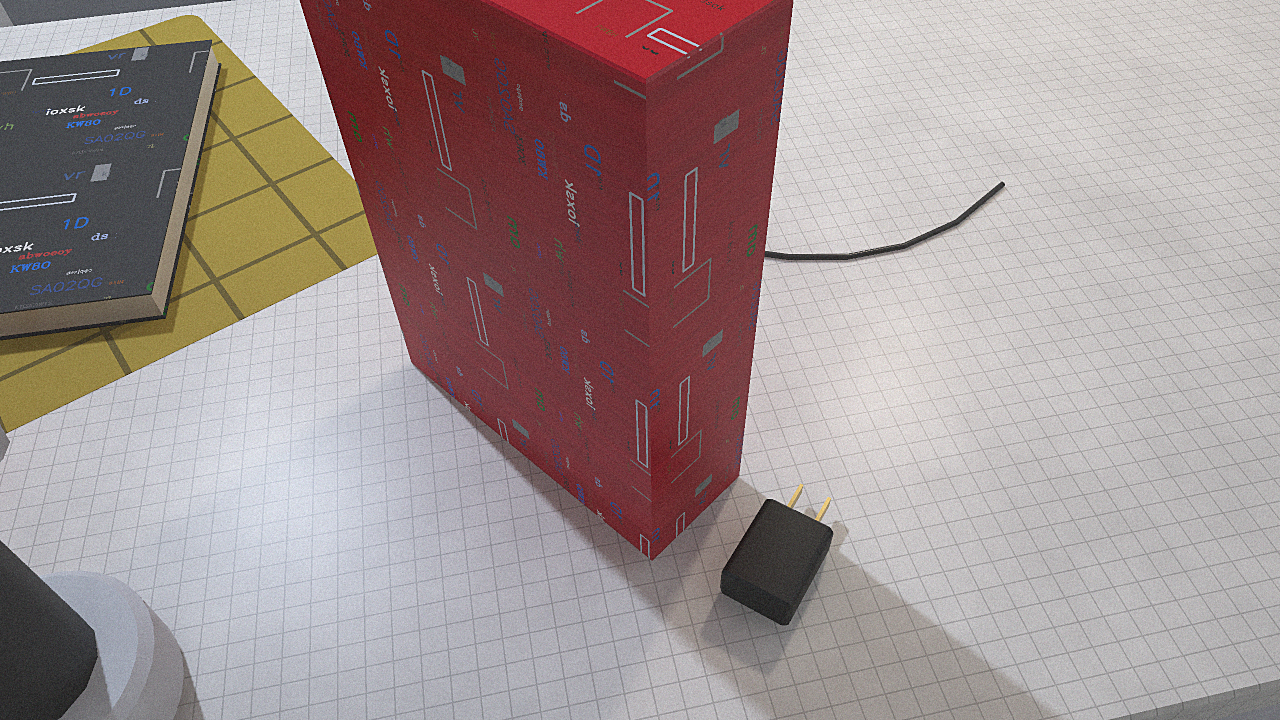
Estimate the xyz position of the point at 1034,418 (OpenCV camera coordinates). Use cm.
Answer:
(18.2, 2.7, 43.0)

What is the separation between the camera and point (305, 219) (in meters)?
0.531

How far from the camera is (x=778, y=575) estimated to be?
1.180 ft

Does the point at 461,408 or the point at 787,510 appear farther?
the point at 461,408

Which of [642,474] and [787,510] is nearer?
[642,474]

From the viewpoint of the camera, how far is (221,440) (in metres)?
0.430

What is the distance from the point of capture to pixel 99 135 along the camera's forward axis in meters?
0.556

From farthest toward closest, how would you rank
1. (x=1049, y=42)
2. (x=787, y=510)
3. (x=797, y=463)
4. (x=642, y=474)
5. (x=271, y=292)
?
(x=1049, y=42)
(x=271, y=292)
(x=797, y=463)
(x=787, y=510)
(x=642, y=474)

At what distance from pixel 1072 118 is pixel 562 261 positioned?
432 millimetres

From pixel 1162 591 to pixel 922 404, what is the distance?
12.3 cm

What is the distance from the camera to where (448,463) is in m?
0.419

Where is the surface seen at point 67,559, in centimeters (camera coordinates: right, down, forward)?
(-24.0, 8.4, 39.0)

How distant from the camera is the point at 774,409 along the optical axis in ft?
1.431

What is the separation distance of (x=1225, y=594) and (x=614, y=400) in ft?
0.853

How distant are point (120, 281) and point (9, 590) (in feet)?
0.764

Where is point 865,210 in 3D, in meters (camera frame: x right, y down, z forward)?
(0.128, -0.085, 0.529)

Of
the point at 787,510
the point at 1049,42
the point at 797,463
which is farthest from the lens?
the point at 1049,42

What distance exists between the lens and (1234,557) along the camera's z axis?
1.254 ft

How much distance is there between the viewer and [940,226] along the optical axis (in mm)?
514

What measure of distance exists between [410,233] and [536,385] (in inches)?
3.05

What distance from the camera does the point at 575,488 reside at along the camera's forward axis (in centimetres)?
39.9

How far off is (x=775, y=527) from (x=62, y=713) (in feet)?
0.855
